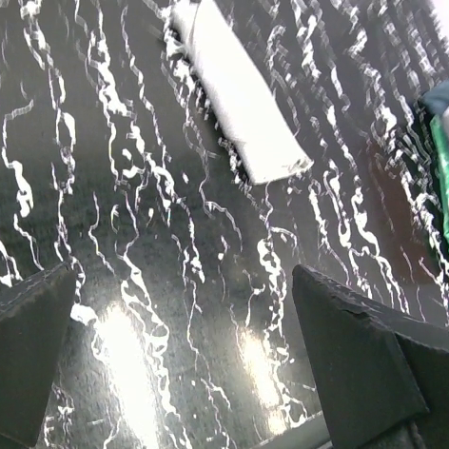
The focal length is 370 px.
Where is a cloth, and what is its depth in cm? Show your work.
Location: (243, 102)
Opposite edges: (211, 103), (260, 75)
Apparent span = sqrt((260 - 211)^2 + (103 - 75)^2) = 56 px
True span ≈ 7.2 cm
Depth = focal length * true span / apparent span = 370 * 7.2 / 56 = 47.6 cm
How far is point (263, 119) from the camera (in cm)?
44.0
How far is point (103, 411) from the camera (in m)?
0.33
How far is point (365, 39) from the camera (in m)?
0.62
